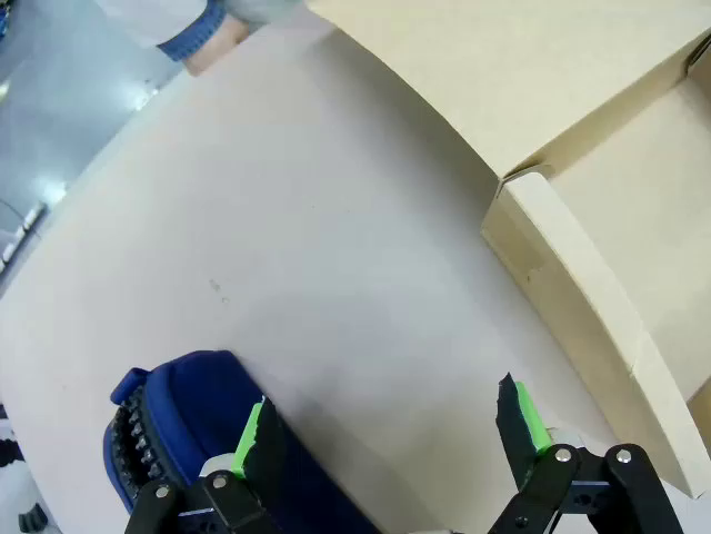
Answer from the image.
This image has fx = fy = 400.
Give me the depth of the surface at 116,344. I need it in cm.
28.1 centimetres
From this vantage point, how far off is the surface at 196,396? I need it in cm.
19.5 centimetres
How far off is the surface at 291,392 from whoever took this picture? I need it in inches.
9.8 inches
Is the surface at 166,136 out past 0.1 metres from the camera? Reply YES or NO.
YES
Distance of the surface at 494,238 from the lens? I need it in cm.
22.0 centimetres
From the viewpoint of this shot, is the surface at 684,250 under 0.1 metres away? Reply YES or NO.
NO
